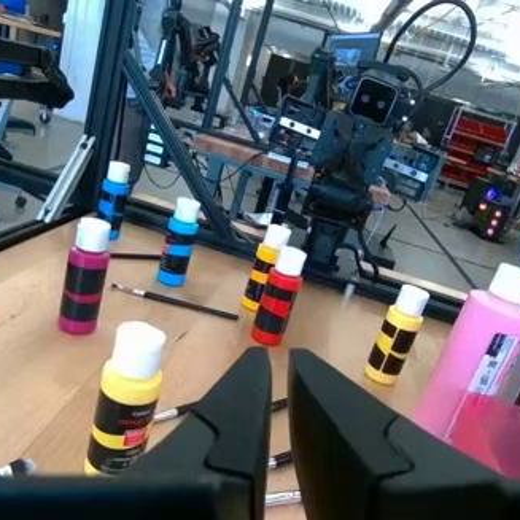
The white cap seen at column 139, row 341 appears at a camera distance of twenty-eight centimetres.
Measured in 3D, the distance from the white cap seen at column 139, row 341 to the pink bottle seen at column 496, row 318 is twenty-six centimetres.
